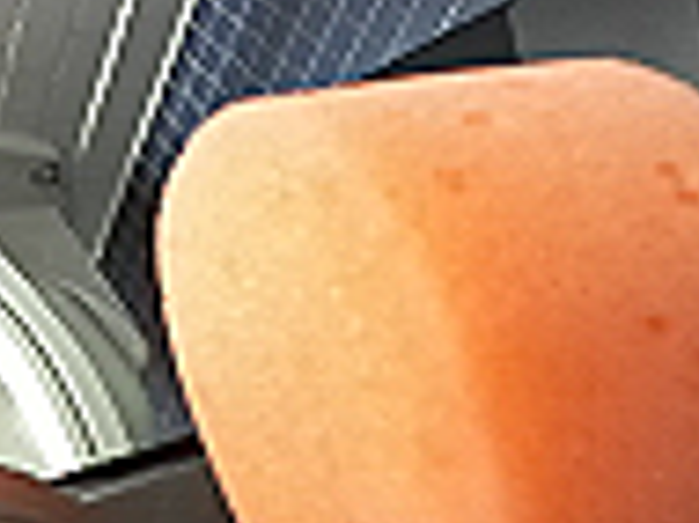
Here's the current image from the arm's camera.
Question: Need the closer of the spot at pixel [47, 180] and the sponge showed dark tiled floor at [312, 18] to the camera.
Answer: the sponge showed dark tiled floor at [312, 18]

